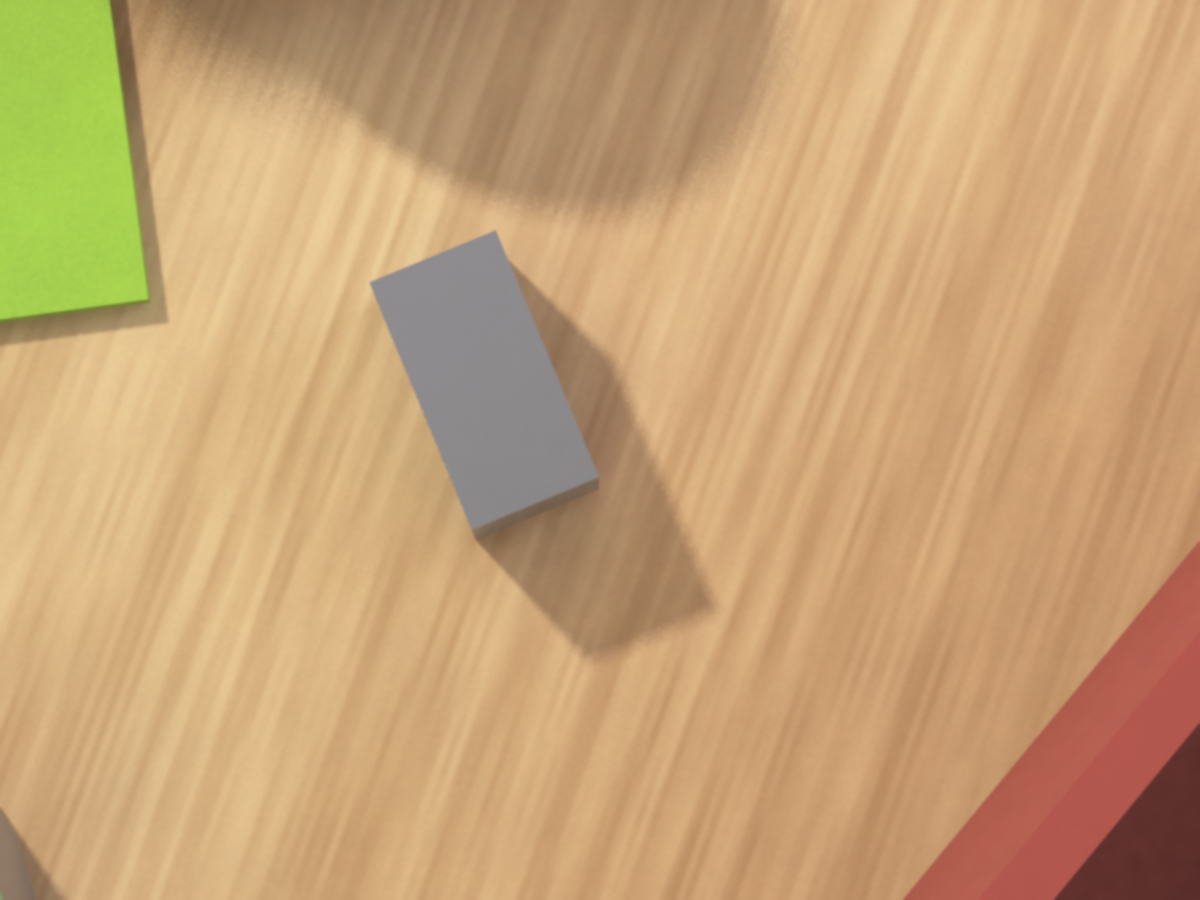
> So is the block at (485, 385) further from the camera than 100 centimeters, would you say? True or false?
false
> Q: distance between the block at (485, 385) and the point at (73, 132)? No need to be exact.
8 centimeters
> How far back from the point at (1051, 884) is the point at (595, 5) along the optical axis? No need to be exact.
13 centimeters
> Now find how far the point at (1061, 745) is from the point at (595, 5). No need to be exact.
15 centimeters
